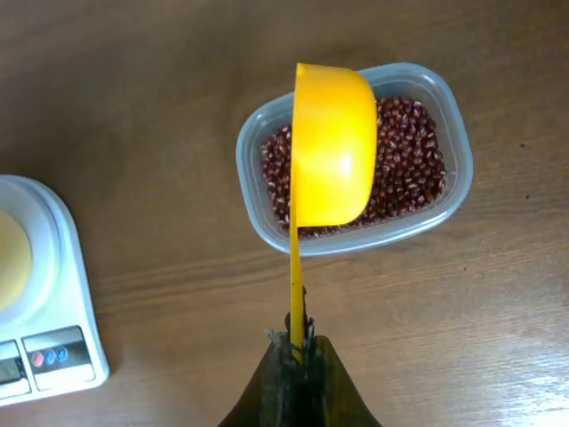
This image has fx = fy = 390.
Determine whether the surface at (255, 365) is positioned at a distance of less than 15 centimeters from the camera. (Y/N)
N
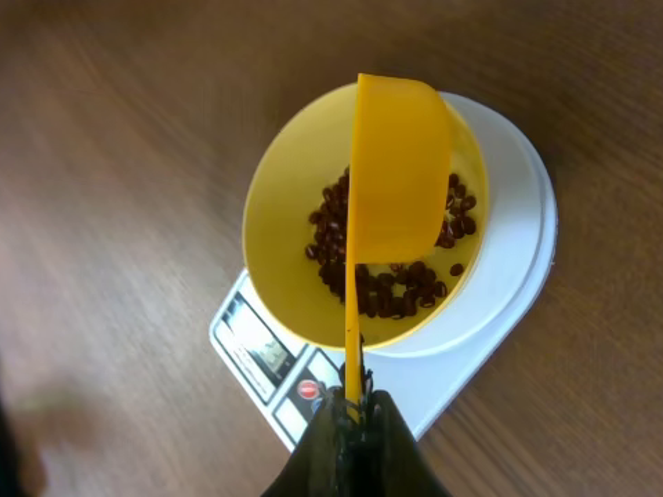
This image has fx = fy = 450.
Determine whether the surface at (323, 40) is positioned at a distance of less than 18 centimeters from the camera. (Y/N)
N
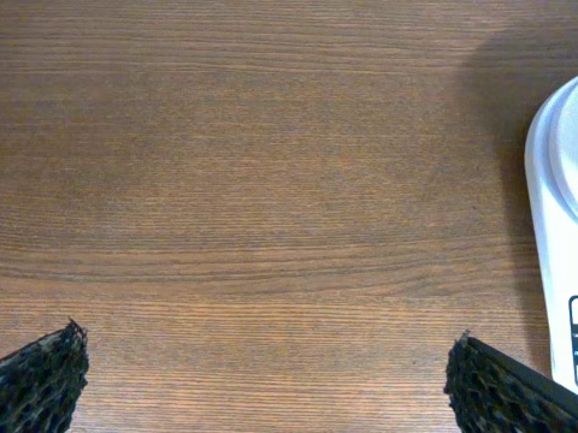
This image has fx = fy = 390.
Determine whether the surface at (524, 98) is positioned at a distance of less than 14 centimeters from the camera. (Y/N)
N
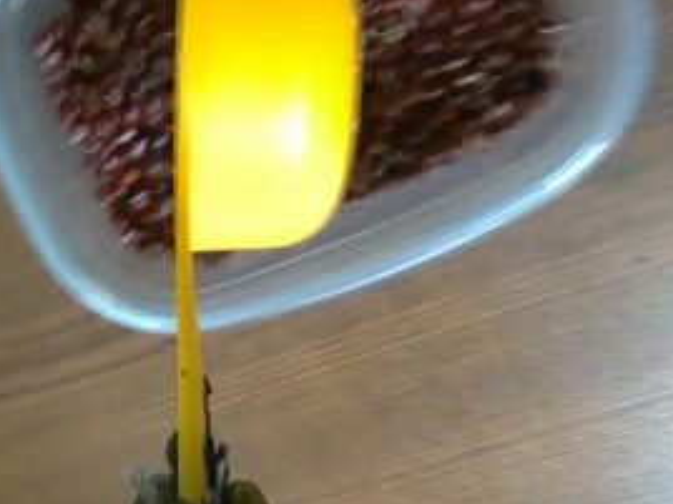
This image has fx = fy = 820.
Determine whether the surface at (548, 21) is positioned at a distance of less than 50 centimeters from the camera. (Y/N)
Y
